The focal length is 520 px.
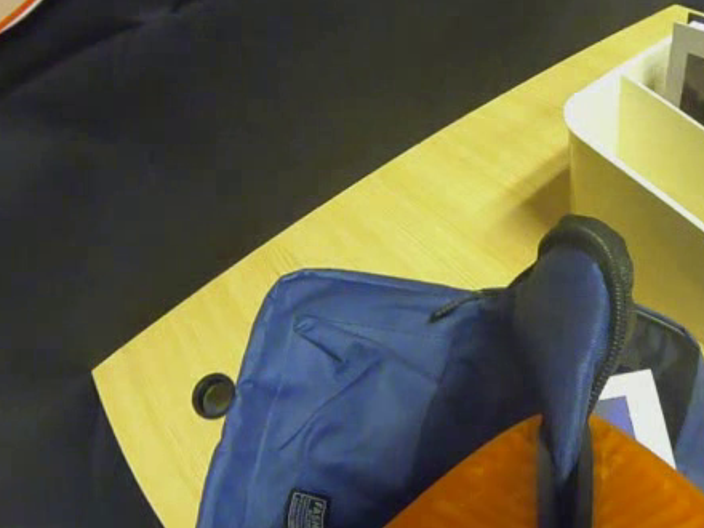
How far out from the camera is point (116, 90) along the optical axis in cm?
36.3

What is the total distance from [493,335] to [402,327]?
0.07 m

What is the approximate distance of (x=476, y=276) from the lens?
0.52 m

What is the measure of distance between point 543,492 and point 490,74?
631 mm

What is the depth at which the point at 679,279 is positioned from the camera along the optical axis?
349mm

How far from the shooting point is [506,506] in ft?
0.31

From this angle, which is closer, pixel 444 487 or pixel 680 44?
pixel 444 487

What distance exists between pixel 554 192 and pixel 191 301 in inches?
17.81

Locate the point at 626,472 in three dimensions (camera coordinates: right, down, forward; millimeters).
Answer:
(58, 58, 98)

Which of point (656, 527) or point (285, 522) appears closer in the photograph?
point (656, 527)

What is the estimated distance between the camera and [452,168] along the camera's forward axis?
23.95 inches

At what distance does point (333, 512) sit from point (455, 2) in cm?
54.1

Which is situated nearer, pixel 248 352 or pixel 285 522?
pixel 285 522

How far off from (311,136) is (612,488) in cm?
49.5

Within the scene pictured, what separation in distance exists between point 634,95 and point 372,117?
29.0 centimetres

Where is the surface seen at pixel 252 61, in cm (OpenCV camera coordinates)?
(-10.0, -19.1, 41.5)

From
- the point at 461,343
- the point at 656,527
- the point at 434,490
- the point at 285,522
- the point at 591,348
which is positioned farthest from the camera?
the point at 461,343

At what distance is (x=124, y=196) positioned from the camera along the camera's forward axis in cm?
44.7

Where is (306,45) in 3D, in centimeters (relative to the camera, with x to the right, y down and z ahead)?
(-5.5, -21.8, 43.2)

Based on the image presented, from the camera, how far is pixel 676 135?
14.11 inches

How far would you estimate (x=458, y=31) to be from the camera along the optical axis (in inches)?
20.27

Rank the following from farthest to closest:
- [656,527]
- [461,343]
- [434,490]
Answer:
[461,343] → [434,490] → [656,527]

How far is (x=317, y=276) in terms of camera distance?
0.40 meters
